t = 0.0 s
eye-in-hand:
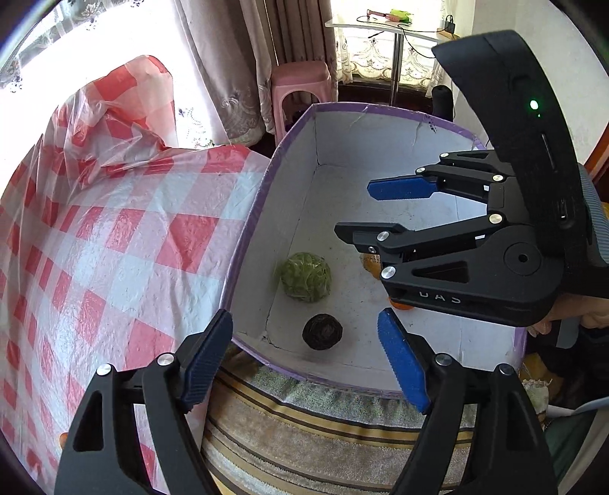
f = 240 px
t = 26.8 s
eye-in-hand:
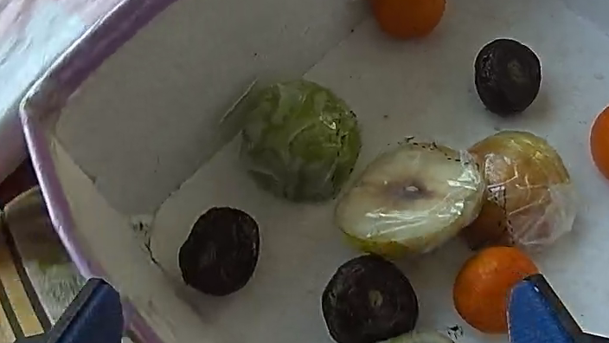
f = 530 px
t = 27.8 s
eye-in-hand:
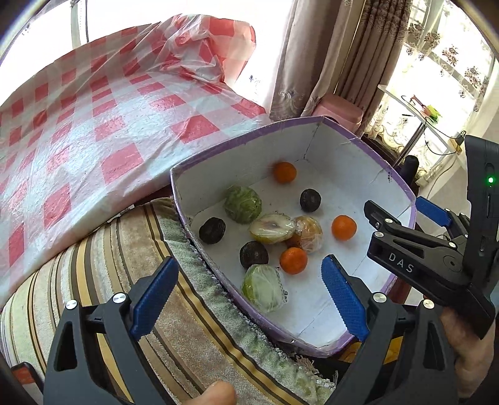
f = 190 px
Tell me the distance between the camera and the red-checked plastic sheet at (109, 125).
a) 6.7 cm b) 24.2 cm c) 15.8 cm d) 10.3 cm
b
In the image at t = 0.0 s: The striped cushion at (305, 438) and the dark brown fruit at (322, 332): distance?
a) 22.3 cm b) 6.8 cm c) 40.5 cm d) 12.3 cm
d
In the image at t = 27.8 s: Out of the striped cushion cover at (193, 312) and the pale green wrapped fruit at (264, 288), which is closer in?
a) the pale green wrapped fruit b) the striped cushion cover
b
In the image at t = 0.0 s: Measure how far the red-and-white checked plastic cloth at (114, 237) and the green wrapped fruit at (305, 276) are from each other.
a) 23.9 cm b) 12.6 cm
a
